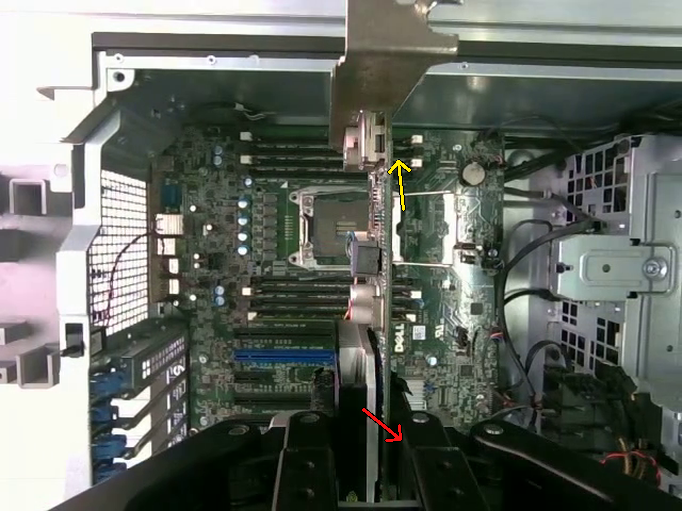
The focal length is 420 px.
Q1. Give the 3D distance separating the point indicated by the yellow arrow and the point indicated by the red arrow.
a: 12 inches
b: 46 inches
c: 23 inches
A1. a

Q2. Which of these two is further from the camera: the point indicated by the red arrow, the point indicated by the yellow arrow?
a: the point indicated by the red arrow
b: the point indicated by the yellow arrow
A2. b

